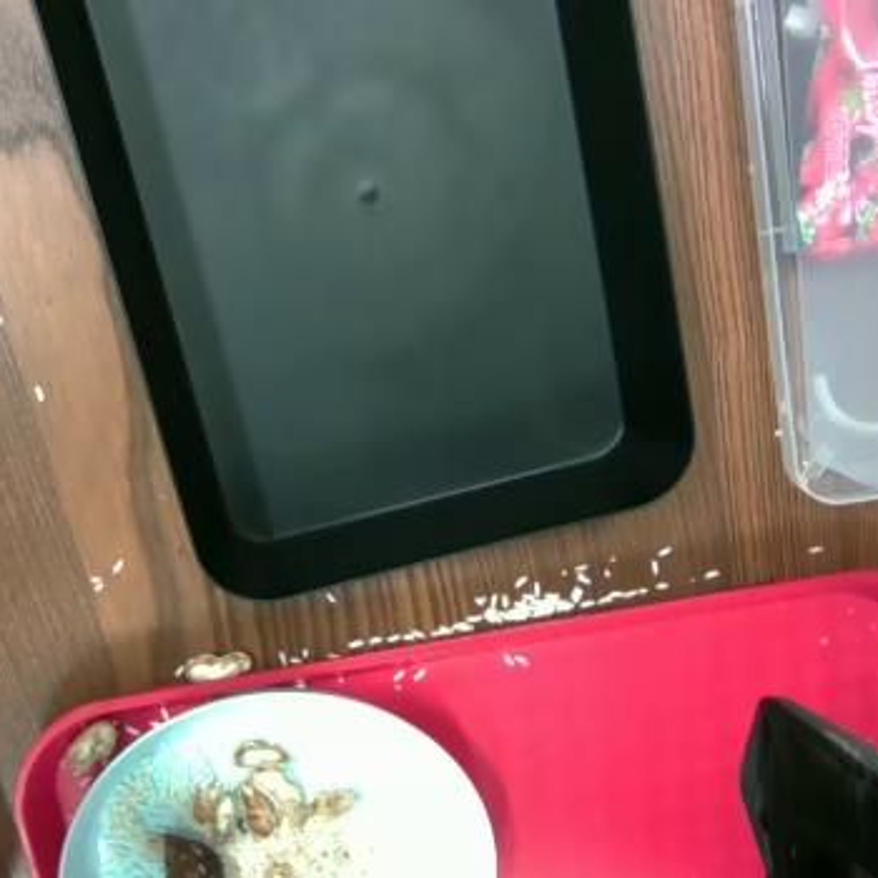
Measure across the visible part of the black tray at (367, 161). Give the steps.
Real size ~ 20.9 cm
Edge pixels: (126, 306), (654, 173)
Size in pixels = sqrt((654 - 126)**2 + (306 - 173)**2) = 544 px
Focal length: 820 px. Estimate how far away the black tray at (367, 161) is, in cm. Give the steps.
Distance from the camera = focal length * real size / size in pixels = 820 * 20.9 / 544 = 31.5 cm
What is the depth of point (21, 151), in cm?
29.9
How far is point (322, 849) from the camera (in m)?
0.354
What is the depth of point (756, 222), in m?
0.326
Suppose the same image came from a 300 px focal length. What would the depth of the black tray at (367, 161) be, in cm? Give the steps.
Distance from the camera = focal length * real size / size in pixels = 300 * 20.9 / 544 = 11.5 cm
